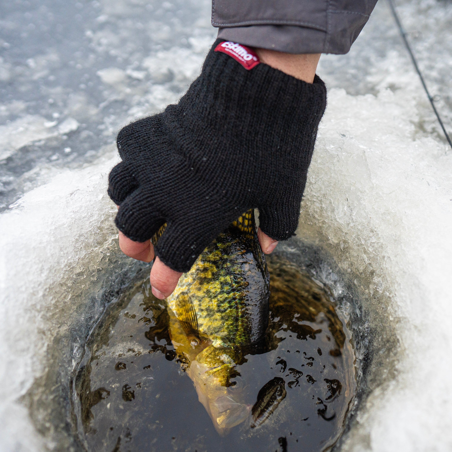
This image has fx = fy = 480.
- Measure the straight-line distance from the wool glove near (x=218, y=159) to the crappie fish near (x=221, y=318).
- 0.136 meters
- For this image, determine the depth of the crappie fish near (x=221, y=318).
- 0.388 meters
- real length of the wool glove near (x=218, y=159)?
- 0.170 meters
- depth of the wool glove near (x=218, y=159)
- 0.324 meters
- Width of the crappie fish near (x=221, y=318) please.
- 0.079 meters
